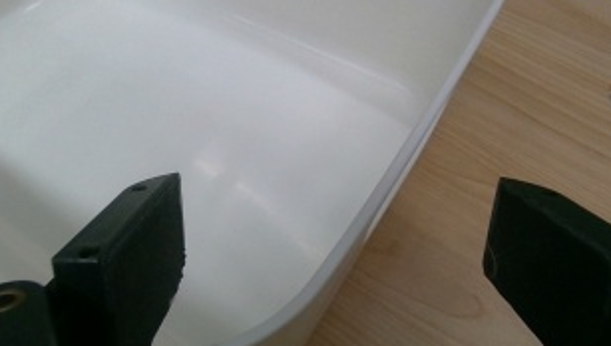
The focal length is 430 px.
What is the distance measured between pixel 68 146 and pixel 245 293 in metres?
0.13

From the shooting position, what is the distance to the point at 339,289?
0.578 ft

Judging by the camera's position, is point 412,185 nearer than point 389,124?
Yes

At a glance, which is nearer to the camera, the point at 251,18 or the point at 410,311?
the point at 410,311

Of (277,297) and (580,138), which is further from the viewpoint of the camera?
(580,138)

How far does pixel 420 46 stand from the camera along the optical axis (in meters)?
0.22

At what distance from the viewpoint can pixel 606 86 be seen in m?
0.25

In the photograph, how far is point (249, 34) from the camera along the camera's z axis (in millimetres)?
264

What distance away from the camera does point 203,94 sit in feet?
0.79

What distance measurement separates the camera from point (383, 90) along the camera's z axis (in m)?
0.24

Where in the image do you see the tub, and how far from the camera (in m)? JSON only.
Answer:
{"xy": [168, 94], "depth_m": 0.241}

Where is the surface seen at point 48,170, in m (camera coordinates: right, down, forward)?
(-0.131, -0.002, 0.216)

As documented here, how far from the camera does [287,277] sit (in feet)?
0.61

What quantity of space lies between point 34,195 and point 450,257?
199 millimetres

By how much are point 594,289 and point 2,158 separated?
25.4 cm

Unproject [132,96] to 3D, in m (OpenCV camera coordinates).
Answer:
(-0.097, -0.043, 0.241)

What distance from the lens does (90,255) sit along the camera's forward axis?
65 millimetres

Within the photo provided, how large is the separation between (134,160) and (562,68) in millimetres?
245
